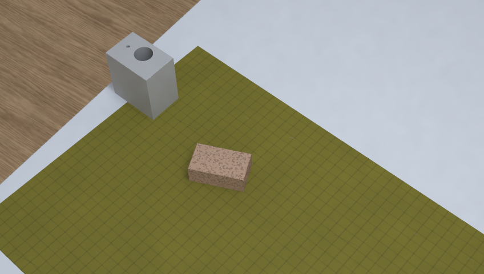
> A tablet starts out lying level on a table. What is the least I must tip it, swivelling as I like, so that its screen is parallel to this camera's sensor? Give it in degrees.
approximately 37°
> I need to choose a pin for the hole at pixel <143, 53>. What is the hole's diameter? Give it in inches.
approximately 1 inch
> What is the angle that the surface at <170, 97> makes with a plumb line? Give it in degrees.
approximately 0°
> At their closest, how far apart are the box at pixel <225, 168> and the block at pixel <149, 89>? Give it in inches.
approximately 3 inches
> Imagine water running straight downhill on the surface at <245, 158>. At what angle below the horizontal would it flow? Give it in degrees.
approximately 1°
